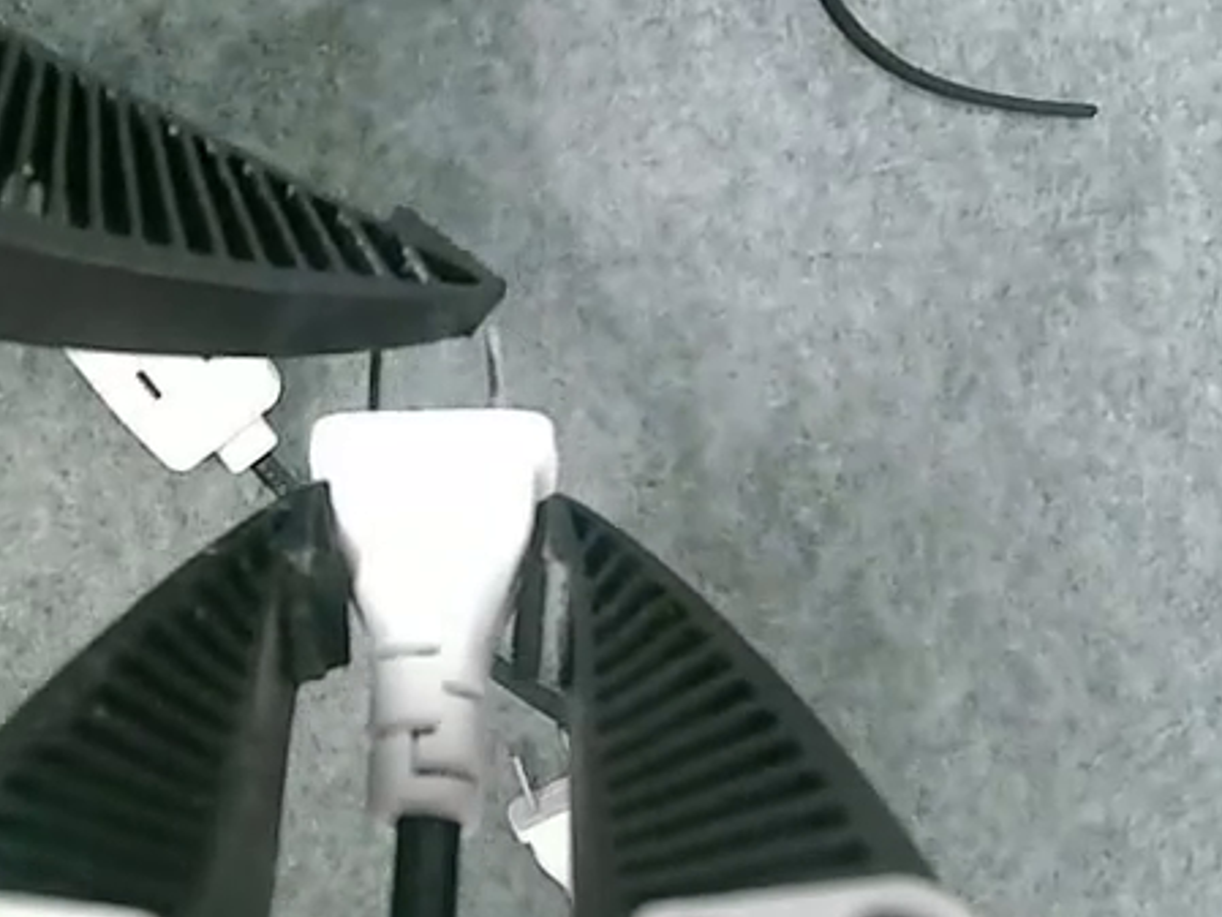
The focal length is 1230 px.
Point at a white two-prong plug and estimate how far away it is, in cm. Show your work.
Pixel: (428, 567)
Edge pixels: (435, 409), (435, 814)
Size in the image = 814 − 409 = 405 px
Physical size ≈ 4.2 cm
Distance from the camera = focal length × physical size / size in the image = 1230 × 4.2 / 405 = 12.8 cm
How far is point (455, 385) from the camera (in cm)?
28.7
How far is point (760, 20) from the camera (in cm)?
30.1
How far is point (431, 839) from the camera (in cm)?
11.5
